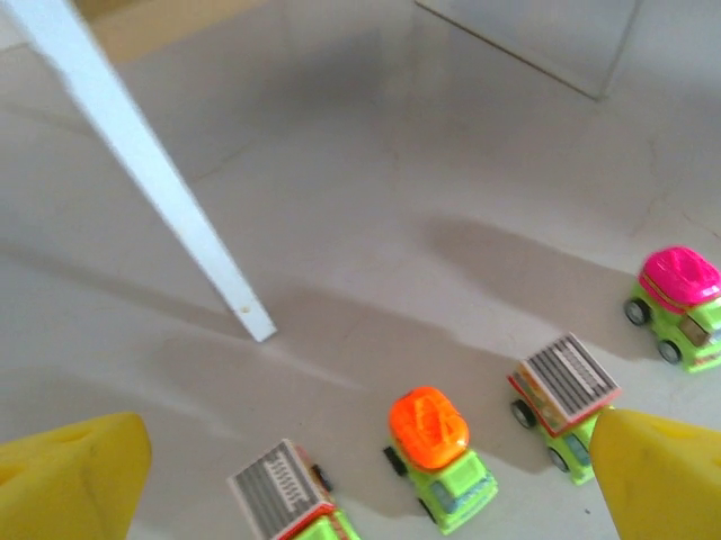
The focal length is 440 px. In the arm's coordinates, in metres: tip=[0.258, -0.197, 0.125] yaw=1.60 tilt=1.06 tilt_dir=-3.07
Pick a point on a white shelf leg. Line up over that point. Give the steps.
White shelf leg: pixel (56, 30)
Going straight down, the gripper lands at: (390, 506)
Offset right in the picture: about -0.066 m
Offset up in the picture: about 0.077 m
Picture right, in the arm's axes = (cos(yaw), sin(yaw)) = (cos(1.60), sin(1.60)) = (-0.029, 1.000)
Picture up, in the arm's axes = (-sin(yaw), cos(yaw)) = (-1.000, -0.029)
Move = offset right * picture right + offset up * picture up = -0.066 * (-0.029, 1.000) + 0.077 * (-1.000, -0.029) = (-0.075, -0.068) m
Target = tip + move = (0.258, -0.197) + (-0.075, -0.068) = (0.183, -0.265) m
Length of the move = sqrt((-0.075)^2 + (-0.068)^2) = 0.101 m
Lined up before the move (within 0.02 m)? 0.101 >= 0.02, so no
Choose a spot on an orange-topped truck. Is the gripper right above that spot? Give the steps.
Orange-topped truck: pixel (429, 452)
Going straight down, the gripper lands at: (390, 506)
Offset right in the picture: about 0.016 m
Offset up in the picture: about 0.014 m
Picture right, in the arm's axes = (cos(yaw), sin(yaw)) = (cos(1.60), sin(1.60)) = (-0.029, 1.000)
Picture up, in the arm's axes = (-sin(yaw), cos(yaw)) = (-1.000, -0.029)
Move = offset right * picture right + offset up * picture up = 0.016 * (-0.029, 1.000) + 0.014 * (-1.000, -0.029) = (-0.014, 0.016) m
Target = tip + move = (0.258, -0.197) + (-0.014, 0.016) = (0.244, -0.181) m
Length of the move = sqrt((-0.014)^2 + 0.016^2) = 0.021 m
Lined up (within 0.02 m)? 0.021 >= 0.02, so no
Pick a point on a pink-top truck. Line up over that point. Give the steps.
Pink-top truck: pixel (674, 298)
Going straight down, the gripper lands at: (390, 506)
Offset right in the picture: about 0.129 m
Offset up in the picture: about 0.075 m
Picture right, in the arm's axes = (cos(yaw), sin(yaw)) = (cos(1.60), sin(1.60)) = (-0.029, 1.000)
Picture up, in the arm's axes = (-sin(yaw), cos(yaw)) = (-1.000, -0.029)
Move = offset right * picture right + offset up * picture up = 0.129 * (-0.029, 1.000) + 0.075 * (-1.000, -0.029) = (-0.079, 0.127) m
Target = tip + move = (0.258, -0.197) + (-0.079, 0.127) = (0.179, -0.070) m
Length of the move = sqrt((-0.079)^2 + 0.127^2) = 0.150 m
Lined up before the move (within 0.02 m)? 0.150 >= 0.02, so no
